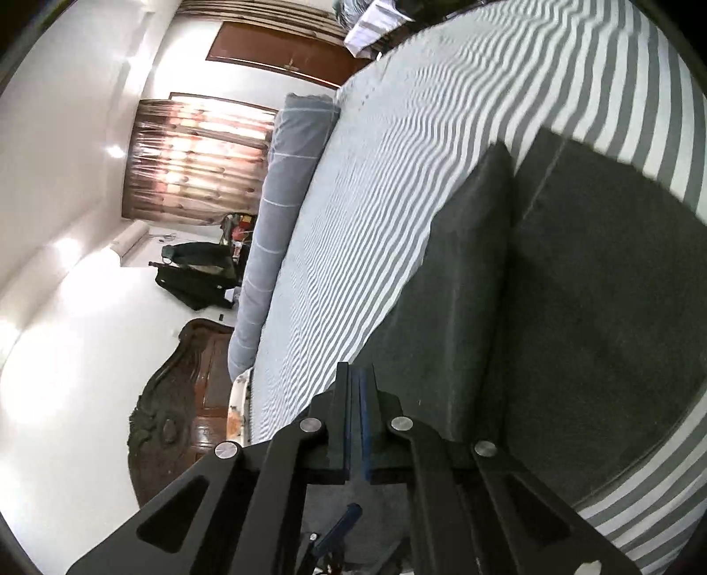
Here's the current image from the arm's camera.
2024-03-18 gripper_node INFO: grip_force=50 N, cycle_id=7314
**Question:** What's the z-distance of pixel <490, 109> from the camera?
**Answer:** 0.152 m

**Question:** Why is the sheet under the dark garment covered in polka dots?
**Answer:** It has stripes, not polka dots.

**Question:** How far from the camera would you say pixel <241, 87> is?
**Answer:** 2.315 m

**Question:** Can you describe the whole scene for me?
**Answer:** The camera looks past a black gripper at a bed with a grey and white striped sheet and a dark garment spread on it. A long grey padded roll lies along the far edge of the bed. Behind it are a carved wooden headboard, white walls, hanging clothes and a curtained window with light coming through.

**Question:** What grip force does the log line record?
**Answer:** 50 N

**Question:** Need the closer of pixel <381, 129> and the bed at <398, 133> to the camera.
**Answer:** The bed at <398, 133>

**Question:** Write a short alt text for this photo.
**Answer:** A black gripper hovers over a dark grey garment lying on a striped bedsheet in a bedroom.

